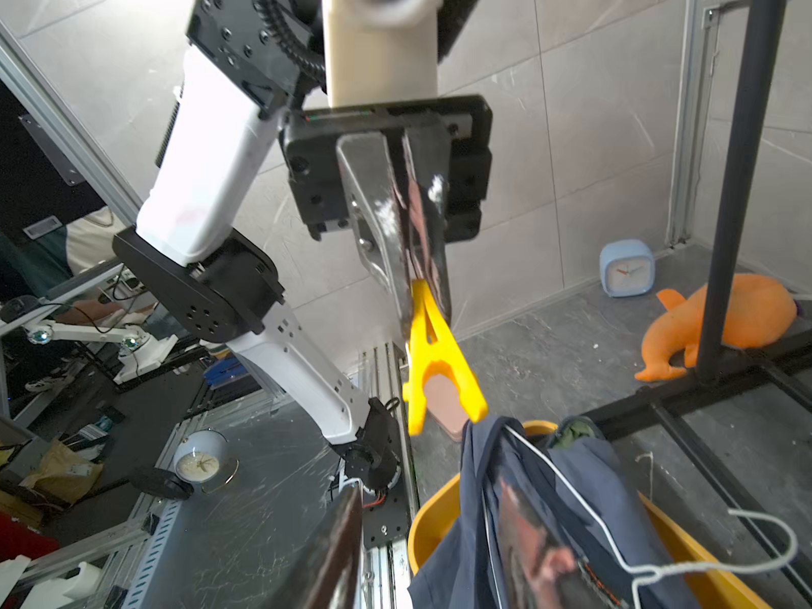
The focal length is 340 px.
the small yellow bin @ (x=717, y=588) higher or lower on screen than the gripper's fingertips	lower
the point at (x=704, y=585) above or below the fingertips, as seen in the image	below
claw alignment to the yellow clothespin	left: 0.1 cm, up: 2.2 cm
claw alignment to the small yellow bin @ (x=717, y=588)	right: 25.7 cm, down: 26.7 cm
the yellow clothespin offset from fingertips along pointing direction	3.9 cm
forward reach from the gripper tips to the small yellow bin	11.0 cm
